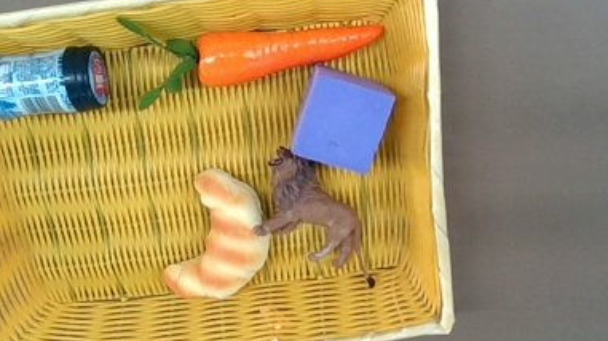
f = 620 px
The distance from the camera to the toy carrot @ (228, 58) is 455 mm.
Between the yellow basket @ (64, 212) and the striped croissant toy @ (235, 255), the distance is 154 mm.
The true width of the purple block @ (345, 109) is 60 mm.
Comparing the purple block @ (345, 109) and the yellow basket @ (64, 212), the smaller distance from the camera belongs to the purple block.
